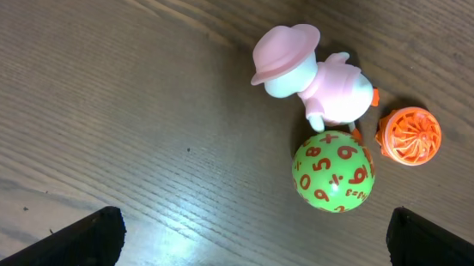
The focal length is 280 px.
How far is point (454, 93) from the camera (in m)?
0.273
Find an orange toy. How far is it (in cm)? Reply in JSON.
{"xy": [408, 136], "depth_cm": 24.4}
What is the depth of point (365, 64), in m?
0.267
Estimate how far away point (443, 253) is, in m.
0.066
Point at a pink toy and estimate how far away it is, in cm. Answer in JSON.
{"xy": [337, 93], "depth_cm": 22.2}
